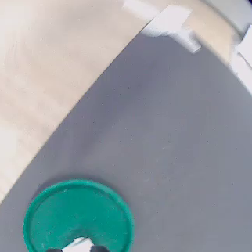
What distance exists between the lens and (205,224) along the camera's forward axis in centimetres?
17.2

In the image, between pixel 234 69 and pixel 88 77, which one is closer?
pixel 88 77

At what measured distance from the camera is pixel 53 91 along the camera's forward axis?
18.1 centimetres

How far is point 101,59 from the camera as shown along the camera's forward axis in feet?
0.65

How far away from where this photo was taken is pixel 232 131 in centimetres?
20.6

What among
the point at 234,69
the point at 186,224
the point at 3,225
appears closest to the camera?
the point at 3,225

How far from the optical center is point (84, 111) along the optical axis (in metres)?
0.18

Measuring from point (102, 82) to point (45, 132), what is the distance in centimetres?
6.5

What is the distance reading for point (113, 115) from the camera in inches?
7.25

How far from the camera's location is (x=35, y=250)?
13.9cm

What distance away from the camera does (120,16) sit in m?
0.22

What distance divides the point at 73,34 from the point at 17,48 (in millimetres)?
59

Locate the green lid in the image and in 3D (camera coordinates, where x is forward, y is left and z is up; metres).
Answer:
(65, 214), at (0.153, 0.044, -0.068)

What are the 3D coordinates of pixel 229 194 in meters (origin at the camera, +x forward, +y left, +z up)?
(0.185, -0.115, -0.067)

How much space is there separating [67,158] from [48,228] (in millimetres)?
59

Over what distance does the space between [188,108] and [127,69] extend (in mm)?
68

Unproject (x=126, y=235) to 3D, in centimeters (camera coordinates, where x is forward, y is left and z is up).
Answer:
(15.6, -0.4, -8.6)

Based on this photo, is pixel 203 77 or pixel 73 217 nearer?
pixel 73 217
